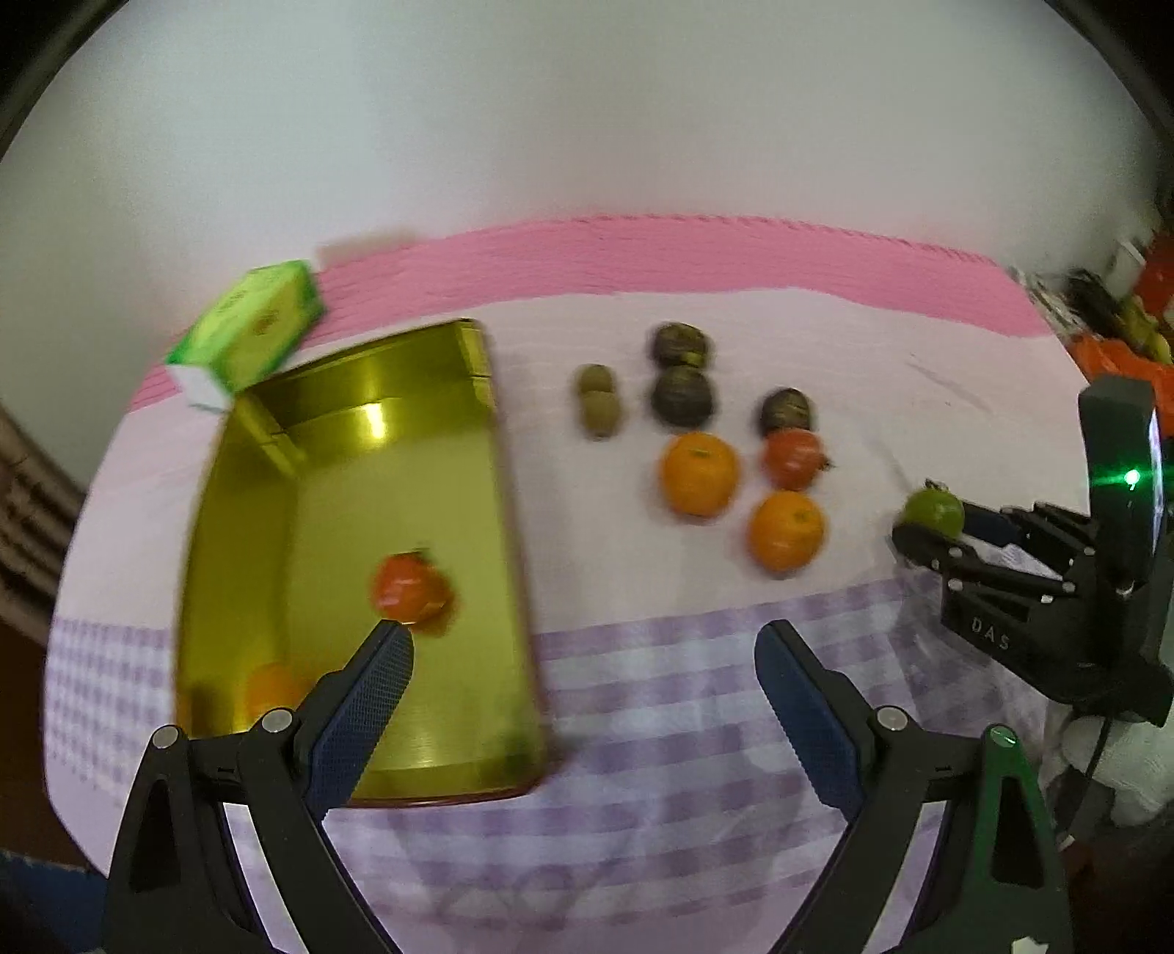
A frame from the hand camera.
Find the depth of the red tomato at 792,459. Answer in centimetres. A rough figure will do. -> I'd estimate 21 centimetres.
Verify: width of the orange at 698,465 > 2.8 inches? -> nope
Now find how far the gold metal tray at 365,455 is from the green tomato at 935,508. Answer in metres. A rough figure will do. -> approx 0.32 metres
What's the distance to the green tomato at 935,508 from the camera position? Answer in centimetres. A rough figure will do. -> Close to 18 centimetres.
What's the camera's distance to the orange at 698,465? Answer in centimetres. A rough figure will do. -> It's roughly 20 centimetres from the lens.
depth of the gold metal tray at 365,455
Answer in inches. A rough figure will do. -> About 10 inches.
